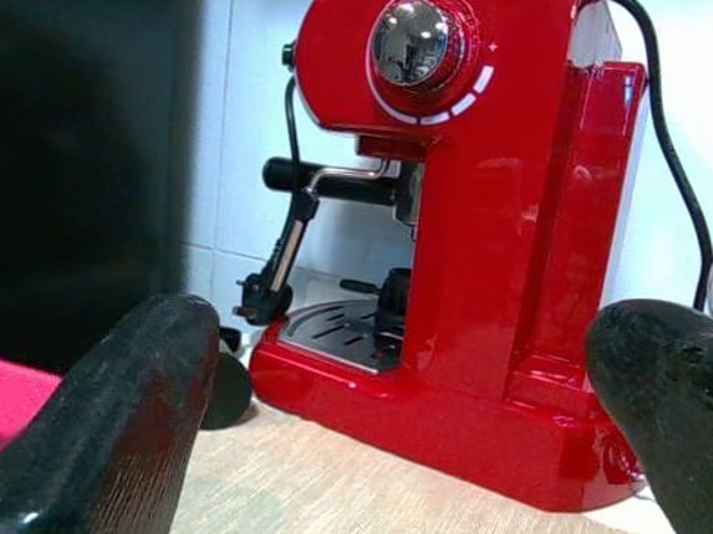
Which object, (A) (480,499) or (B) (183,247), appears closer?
(A) (480,499)

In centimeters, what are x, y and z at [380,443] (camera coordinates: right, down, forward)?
(1.5, 10.7, 35.9)

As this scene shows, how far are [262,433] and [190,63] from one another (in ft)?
1.56

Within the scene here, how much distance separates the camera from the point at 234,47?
0.65 meters

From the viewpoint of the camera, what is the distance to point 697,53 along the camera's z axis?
1.449 feet

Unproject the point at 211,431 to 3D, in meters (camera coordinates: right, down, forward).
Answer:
(-0.088, 0.100, 0.357)

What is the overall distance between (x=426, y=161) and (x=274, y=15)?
1.217ft

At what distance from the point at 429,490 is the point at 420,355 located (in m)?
0.07

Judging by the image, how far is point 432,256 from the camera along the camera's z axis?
0.34m

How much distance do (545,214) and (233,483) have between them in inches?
8.55

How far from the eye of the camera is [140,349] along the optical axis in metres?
0.07

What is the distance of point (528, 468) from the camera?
319 millimetres

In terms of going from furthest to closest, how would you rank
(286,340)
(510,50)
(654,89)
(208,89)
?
1. (208,89)
2. (286,340)
3. (654,89)
4. (510,50)

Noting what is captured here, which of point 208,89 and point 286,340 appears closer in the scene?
point 286,340

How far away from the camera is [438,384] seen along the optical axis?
13.43 inches

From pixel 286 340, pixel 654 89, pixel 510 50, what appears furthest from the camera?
pixel 286 340

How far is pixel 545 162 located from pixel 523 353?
107mm

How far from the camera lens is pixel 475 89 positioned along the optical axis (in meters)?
0.32

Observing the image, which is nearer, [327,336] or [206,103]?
[327,336]

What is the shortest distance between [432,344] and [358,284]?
0.620ft

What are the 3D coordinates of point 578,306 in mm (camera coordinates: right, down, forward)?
(128, 23, 343)

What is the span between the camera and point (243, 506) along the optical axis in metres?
0.28

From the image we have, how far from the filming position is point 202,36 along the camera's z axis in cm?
66.2
